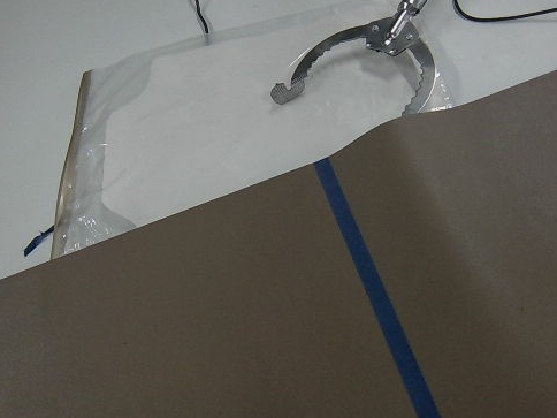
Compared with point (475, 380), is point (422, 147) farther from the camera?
Yes
